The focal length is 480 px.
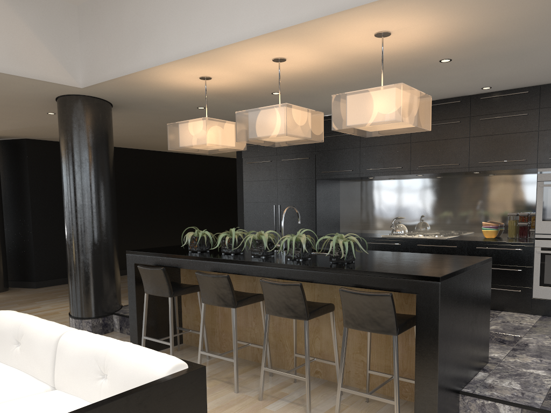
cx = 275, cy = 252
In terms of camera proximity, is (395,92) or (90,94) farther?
(90,94)

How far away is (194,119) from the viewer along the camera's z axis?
172 inches

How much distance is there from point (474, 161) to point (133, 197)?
725 cm

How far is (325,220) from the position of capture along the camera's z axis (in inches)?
283

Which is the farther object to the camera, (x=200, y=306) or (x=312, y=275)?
(x=200, y=306)

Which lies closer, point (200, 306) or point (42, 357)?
point (42, 357)

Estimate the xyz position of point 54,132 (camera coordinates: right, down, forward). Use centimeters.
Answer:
(-366, -199, 786)

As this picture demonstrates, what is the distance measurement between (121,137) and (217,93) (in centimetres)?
398

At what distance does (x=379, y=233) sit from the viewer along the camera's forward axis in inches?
280

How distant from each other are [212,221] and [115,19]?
7931mm

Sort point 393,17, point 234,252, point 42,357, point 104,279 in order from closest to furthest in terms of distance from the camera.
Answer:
1. point 42,357
2. point 393,17
3. point 234,252
4. point 104,279

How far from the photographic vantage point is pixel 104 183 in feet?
18.2

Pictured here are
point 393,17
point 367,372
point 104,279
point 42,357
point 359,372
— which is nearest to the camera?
point 42,357

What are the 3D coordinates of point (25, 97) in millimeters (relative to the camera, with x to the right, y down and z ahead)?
(-2803, -1735, 5315)

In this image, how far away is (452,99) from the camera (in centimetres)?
565

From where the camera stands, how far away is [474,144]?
18.2 feet

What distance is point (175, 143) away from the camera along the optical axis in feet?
15.0

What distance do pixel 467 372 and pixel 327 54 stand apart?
2.72m

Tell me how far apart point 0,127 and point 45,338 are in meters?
5.92

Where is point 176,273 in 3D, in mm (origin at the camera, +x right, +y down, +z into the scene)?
(-1059, 235, 5065)

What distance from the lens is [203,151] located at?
4999 mm

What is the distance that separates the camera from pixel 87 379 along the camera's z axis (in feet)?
8.22

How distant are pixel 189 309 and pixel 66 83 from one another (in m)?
2.63
